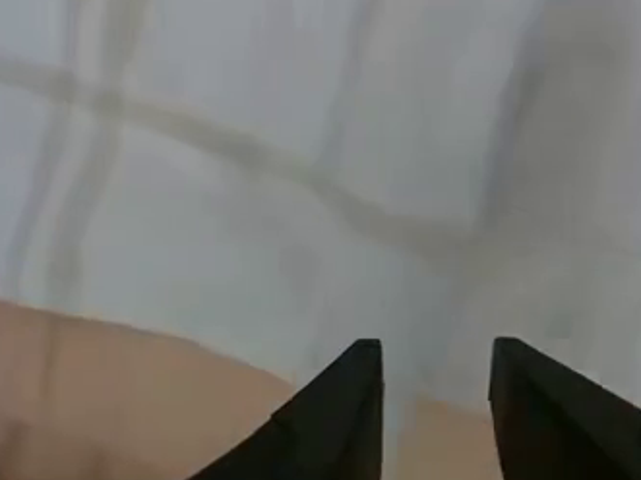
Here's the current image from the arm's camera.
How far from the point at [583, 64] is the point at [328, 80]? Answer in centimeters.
6.1
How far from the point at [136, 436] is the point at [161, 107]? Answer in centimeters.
8.5
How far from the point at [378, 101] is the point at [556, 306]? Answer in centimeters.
6.7
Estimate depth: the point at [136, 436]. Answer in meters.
0.165
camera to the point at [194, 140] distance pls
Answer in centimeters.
15.6
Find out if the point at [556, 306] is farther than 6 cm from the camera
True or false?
True
